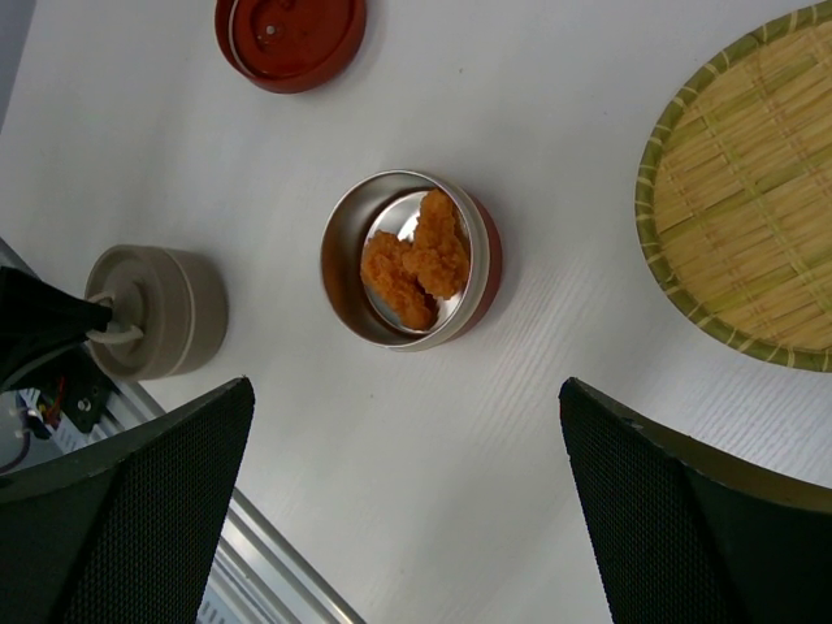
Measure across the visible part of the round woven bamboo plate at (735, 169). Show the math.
True size ≈ 15.7 cm
Edge pixels: (733, 43), (733, 347)
Apparent size = 347 - 43 = 304 px
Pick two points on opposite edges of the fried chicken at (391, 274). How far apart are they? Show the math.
True size ≈ 6.6 cm
Edge pixels: (375, 234), (412, 327)
Apparent size = √((412 - 375)² + (327 - 234)²) = 100 px
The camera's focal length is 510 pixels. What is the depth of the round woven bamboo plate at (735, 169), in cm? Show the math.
Distance = focal length × true size / apparent size = 510 × 15.7 / 304 = 26.3 cm
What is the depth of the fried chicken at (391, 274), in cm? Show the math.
Distance = focal length × true size / apparent size = 510 × 6.6 / 100 = 33.7 cm
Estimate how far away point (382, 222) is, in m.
0.361
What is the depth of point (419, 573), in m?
0.374
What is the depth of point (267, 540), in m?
0.439
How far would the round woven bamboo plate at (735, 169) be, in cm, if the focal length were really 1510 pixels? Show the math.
Distance = focal length × true size / apparent size = 1510 × 15.7 / 304 = 78.0 cm
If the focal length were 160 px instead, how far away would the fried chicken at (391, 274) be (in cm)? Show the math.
Distance = focal length × true size / apparent size = 160 × 6.6 / 100 = 10.6 cm
